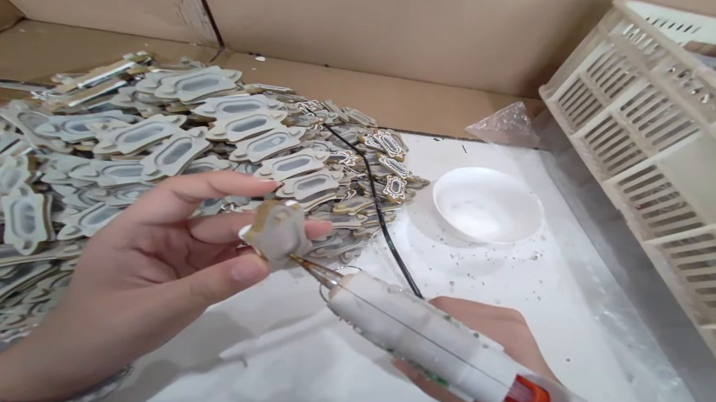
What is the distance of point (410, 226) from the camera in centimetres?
28.2

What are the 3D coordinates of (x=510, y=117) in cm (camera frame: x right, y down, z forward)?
(22.7, -16.4, 37.8)

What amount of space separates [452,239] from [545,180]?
192 mm

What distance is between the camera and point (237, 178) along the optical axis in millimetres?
119

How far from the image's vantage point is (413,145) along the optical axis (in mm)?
372

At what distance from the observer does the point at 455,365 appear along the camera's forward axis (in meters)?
0.08

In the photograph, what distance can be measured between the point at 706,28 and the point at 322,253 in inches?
22.22

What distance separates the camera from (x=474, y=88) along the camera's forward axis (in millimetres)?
443

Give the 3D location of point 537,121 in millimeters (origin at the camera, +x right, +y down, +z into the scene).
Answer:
(282, -165, 393)

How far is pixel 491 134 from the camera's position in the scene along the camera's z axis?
38.2 centimetres

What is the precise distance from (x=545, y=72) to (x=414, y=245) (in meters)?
0.45

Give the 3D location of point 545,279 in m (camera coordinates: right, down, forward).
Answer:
(0.194, 0.108, 0.250)

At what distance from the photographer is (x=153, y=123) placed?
221 mm

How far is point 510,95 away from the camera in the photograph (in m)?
0.46

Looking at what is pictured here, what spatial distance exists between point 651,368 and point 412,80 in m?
0.56

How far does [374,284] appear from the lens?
107 millimetres

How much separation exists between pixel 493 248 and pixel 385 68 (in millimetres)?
395
